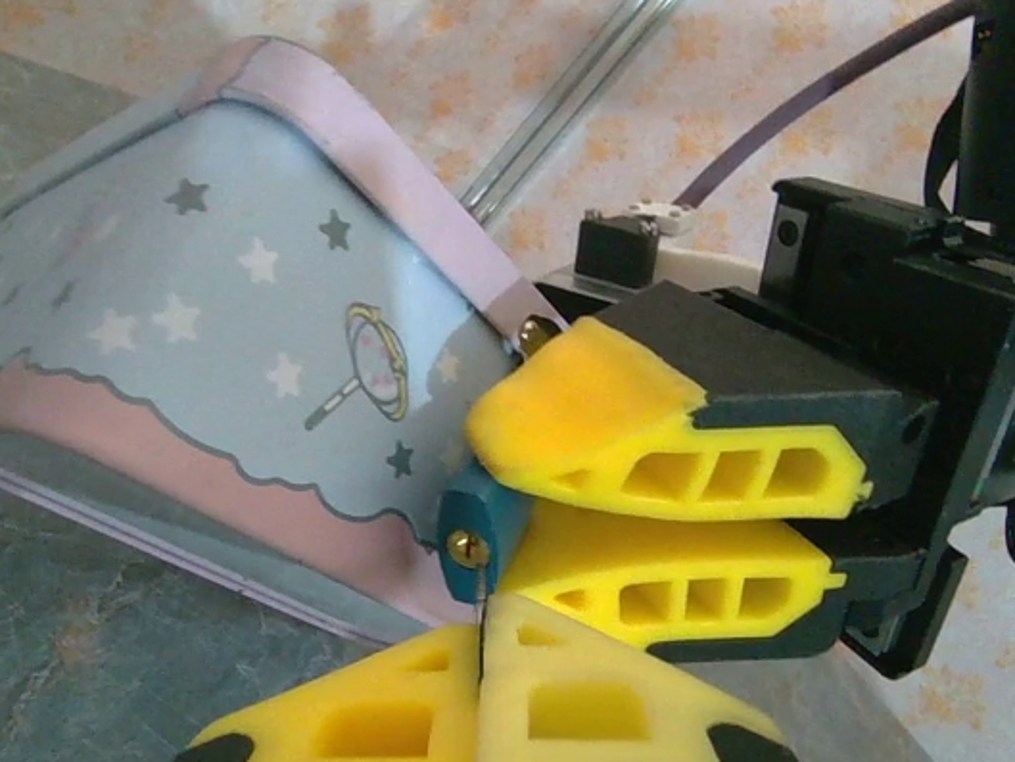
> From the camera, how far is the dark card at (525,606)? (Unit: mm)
not in frame
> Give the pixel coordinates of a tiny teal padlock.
(486,519)
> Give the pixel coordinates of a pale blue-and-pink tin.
(194,323)
